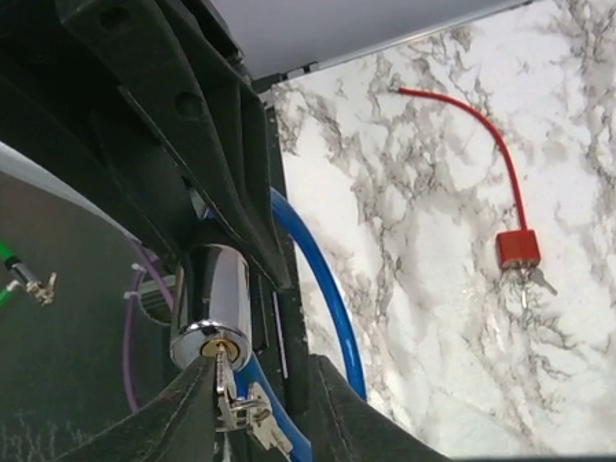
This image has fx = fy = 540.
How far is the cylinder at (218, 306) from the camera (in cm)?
16.8
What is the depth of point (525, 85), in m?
0.564
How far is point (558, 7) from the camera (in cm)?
59.0
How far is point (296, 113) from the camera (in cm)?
64.2
